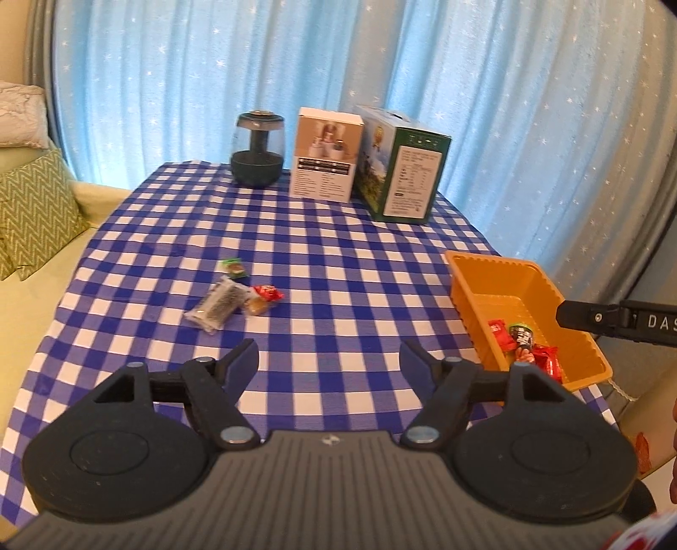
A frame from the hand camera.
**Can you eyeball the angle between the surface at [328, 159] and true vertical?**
3°.

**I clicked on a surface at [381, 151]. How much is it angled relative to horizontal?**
89°.

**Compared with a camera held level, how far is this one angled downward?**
38°.

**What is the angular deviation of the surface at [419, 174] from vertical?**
1°.

